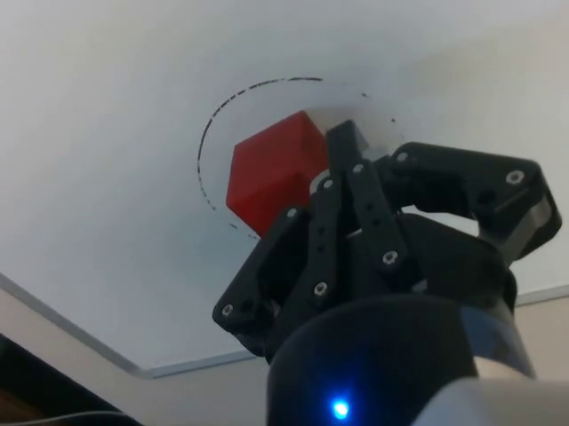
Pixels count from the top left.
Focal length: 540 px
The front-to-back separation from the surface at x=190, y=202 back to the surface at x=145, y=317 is 12.5 cm.
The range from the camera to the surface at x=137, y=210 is 37.0 cm.
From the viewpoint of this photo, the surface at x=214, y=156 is 32.5 cm away.
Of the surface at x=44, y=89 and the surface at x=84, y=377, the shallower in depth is the surface at x=44, y=89.
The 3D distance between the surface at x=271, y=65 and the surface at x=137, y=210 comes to 15.3 cm.
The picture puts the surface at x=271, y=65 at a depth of 27.4 cm.
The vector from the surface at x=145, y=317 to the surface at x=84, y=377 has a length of 17.5 cm.
